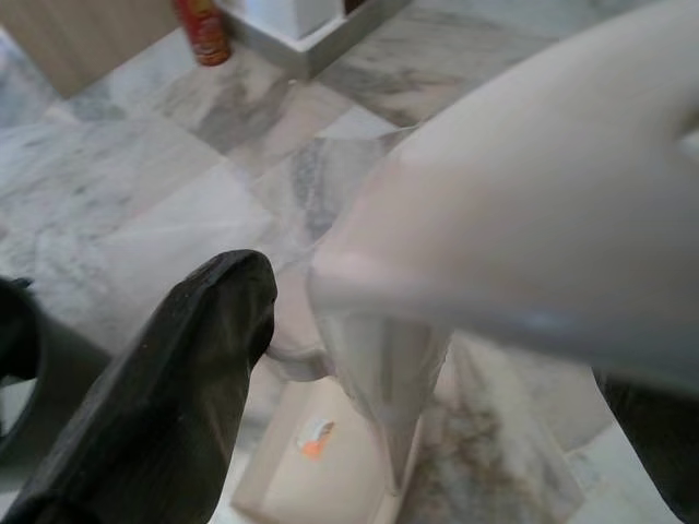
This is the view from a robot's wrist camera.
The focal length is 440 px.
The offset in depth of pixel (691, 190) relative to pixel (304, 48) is -951 mm.
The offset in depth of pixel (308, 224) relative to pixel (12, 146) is -159 mm.
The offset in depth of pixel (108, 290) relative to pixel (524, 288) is 803 mm.
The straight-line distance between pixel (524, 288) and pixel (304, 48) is 1072 mm.
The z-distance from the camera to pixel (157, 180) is 978 mm.
